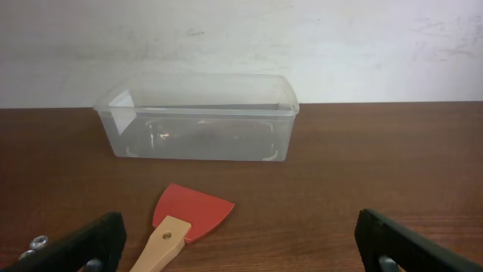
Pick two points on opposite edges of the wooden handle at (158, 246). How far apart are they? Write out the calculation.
True size ≈ 3.4 cm
Edge pixels: (148, 240), (175, 256)
Size in the image = sqrt((175 - 148)^2 + (256 - 240)^2) = 31 px
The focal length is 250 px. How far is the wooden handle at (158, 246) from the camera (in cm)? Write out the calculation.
Distance = focal length * true size / size in the image = 250 * 3.4 / 31 = 27.4 cm
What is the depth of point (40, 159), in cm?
41.2
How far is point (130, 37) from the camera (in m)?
0.532
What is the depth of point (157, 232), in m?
0.271
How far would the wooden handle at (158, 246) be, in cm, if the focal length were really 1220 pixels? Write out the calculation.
Distance = focal length * true size / size in the image = 1220 * 3.4 / 31 = 133.8 cm
